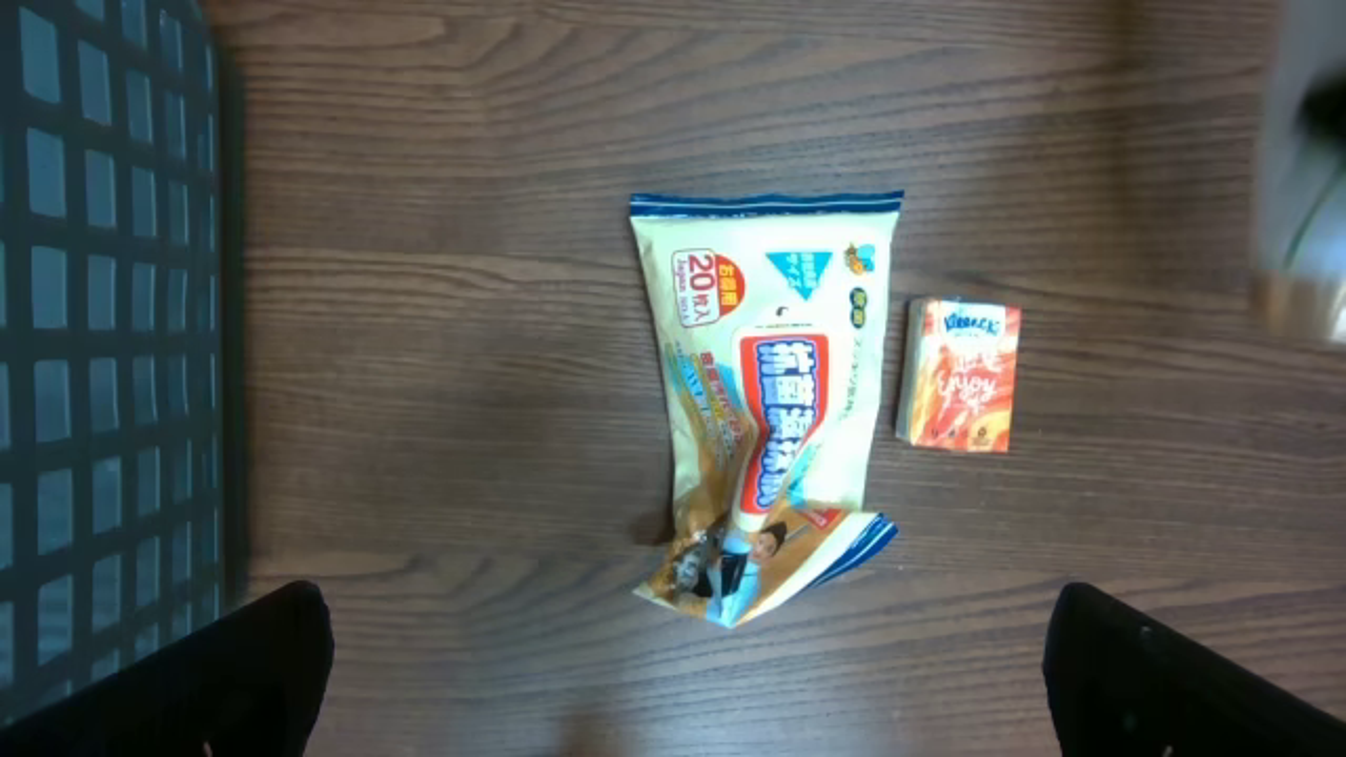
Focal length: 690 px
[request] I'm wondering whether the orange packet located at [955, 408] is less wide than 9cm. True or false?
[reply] True
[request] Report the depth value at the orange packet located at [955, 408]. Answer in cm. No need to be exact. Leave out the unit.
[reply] 34
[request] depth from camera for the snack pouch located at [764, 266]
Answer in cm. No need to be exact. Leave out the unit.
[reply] 33
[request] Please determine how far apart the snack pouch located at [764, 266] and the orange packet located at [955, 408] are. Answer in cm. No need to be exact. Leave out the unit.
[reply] 12
